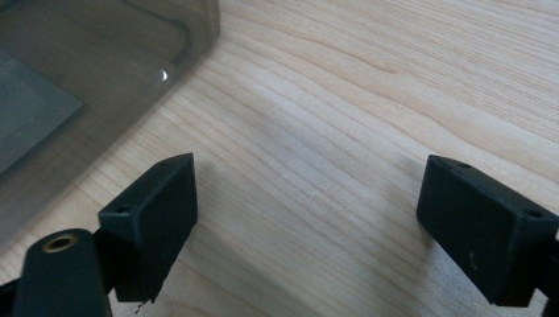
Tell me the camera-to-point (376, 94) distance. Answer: 126 mm
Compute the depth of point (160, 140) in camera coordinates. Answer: 116 mm
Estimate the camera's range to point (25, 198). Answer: 104 mm
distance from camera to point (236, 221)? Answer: 100 mm
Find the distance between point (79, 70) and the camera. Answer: 133 mm
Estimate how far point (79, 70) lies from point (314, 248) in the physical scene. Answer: 132 mm
